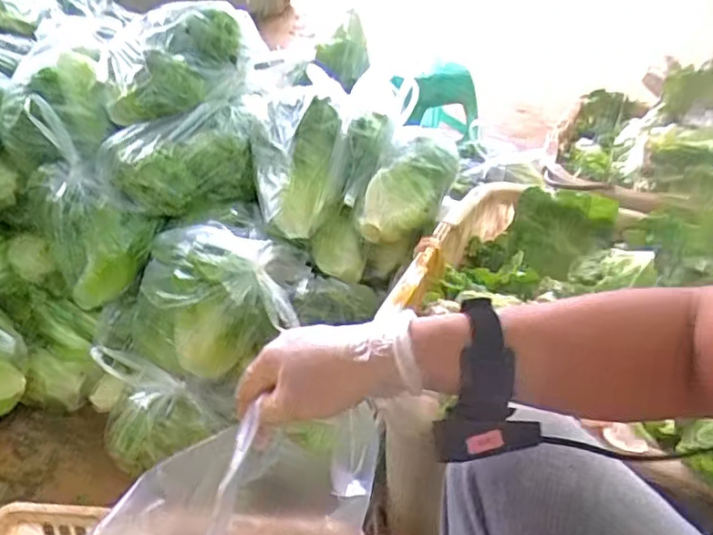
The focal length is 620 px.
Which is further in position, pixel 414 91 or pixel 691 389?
pixel 414 91

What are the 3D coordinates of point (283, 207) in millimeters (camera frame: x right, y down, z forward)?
(-106, -86, 892)

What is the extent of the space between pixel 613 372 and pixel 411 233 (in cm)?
52.9

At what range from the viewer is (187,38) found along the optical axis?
3.168 ft

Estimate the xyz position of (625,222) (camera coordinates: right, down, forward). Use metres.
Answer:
(0.373, -0.063, 0.857)

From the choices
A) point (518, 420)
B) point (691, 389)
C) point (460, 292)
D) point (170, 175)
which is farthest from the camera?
point (170, 175)

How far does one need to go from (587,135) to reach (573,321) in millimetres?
941

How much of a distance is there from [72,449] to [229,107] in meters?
0.583

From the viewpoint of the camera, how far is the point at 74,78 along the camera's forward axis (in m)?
0.938

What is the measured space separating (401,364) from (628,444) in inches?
10.20

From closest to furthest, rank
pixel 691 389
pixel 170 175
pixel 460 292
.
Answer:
pixel 691 389, pixel 460 292, pixel 170 175

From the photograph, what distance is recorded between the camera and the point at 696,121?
1033 mm

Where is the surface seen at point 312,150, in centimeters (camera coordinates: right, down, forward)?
(-6.4, -16.9, 89.1)

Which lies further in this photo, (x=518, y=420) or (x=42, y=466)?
(x=42, y=466)

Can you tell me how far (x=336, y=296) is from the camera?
854mm

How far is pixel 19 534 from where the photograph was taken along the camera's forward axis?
22.84 inches

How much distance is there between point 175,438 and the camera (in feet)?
2.549

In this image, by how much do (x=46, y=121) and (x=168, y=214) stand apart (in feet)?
0.740

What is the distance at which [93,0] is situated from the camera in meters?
1.563

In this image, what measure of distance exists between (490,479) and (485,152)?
116.5cm

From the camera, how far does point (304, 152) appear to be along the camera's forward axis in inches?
34.95

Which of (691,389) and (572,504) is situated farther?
(572,504)

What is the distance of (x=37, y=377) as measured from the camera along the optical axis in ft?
3.126
